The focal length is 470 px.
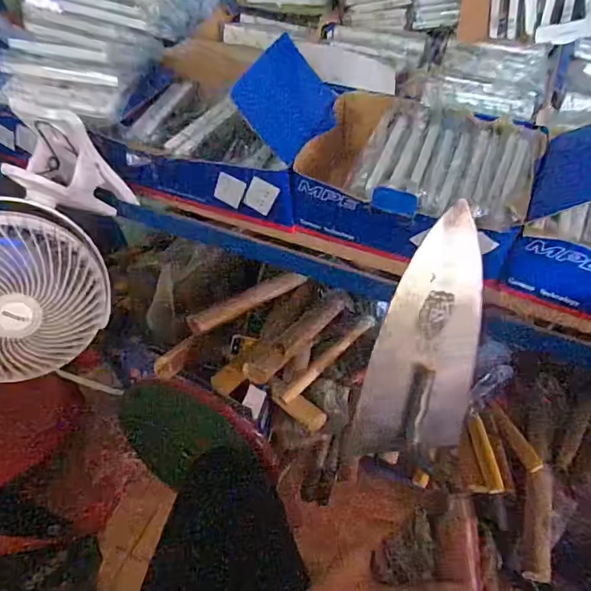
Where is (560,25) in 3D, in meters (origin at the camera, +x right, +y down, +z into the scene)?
(0.303, -0.308, 0.550)

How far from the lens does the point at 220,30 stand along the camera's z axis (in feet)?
2.245

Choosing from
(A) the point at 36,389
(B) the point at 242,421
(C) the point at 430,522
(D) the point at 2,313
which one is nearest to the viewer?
(C) the point at 430,522

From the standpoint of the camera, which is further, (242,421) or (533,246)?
(242,421)

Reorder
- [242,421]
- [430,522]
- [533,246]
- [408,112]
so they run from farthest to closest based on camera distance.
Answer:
[242,421]
[408,112]
[533,246]
[430,522]

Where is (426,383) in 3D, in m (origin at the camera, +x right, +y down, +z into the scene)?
(0.086, 0.058, 0.306)

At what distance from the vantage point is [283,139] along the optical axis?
45.6 centimetres

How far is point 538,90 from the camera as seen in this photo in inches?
20.83

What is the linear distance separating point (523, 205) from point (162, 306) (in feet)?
2.169

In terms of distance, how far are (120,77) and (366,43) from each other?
0.312 m

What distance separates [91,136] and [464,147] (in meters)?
0.380

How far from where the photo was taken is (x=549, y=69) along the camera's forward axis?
0.550 meters

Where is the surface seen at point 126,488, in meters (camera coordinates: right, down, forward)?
(-0.379, 0.435, 1.048)

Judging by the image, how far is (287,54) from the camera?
0.488 metres

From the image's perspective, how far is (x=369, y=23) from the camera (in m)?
0.611

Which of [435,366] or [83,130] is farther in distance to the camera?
[83,130]

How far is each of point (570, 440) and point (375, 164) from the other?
2.349 ft

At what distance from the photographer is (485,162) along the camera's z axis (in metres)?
0.460

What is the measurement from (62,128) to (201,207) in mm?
158

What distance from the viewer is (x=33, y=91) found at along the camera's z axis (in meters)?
0.531

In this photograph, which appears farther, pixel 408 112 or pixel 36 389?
pixel 36 389

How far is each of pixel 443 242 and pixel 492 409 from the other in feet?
2.177

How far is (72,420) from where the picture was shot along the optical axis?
1.093 metres
